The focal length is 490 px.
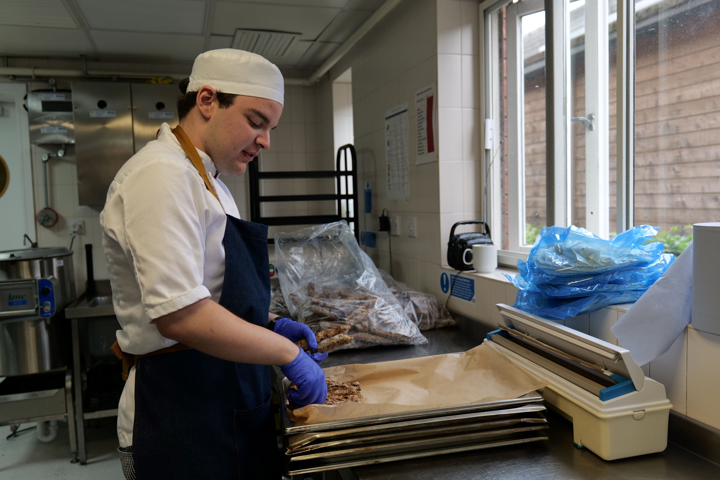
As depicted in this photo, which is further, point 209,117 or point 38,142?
point 38,142

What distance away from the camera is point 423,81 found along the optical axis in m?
2.25

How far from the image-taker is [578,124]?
170 cm

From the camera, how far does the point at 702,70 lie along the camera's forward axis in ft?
4.19

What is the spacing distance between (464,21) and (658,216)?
122 centimetres

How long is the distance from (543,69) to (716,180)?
85cm

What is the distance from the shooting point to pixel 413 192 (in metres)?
2.42

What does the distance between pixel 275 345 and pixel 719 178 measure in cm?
117

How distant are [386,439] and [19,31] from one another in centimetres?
334

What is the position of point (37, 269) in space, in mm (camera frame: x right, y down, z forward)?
(-1678, 154, 2561)

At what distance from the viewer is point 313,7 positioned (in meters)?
2.67

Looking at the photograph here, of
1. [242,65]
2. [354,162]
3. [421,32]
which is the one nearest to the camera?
[242,65]

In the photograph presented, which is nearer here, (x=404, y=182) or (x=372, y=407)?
(x=372, y=407)

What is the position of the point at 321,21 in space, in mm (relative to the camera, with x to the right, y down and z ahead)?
(-225, -1286, 2895)

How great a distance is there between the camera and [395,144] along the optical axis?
2.58 meters

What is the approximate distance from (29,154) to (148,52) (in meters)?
1.16

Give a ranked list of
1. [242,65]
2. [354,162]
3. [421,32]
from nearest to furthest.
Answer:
[242,65]
[421,32]
[354,162]

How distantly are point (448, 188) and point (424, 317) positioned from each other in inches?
22.7

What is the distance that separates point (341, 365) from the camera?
5.09 ft

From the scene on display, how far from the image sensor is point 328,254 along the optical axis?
7.38 feet

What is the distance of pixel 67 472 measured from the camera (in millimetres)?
2561

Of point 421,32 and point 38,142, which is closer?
point 421,32

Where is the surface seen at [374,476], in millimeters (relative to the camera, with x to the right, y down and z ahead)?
(27, 449, 932)
